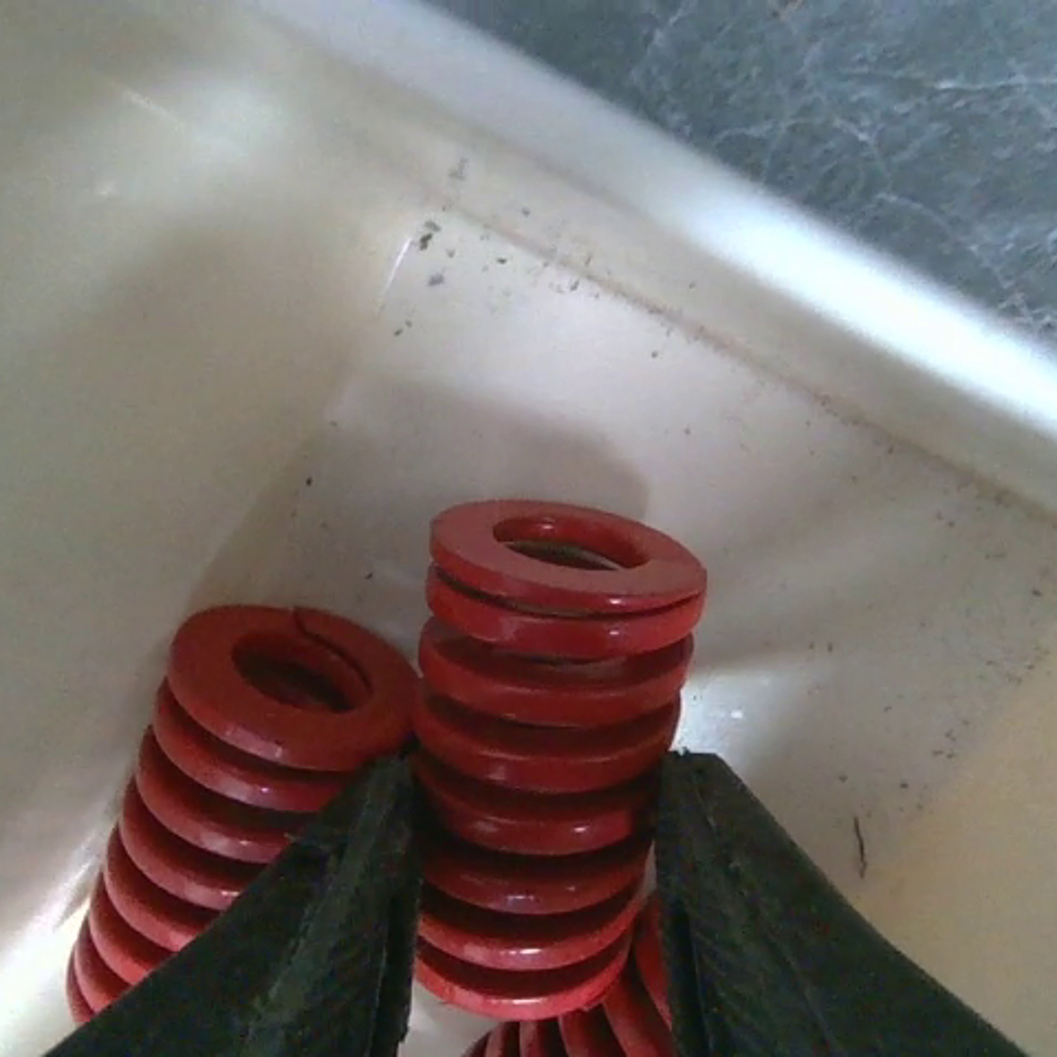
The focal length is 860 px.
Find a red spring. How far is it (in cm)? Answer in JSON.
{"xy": [567, 606], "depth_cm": 8.5}
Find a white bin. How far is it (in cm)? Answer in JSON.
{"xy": [210, 291], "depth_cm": 10.7}
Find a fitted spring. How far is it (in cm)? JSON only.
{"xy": [630, 1022], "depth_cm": 9.9}
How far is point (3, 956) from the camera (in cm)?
14.3
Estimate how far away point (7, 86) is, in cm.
10.3
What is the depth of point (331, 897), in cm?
7.0
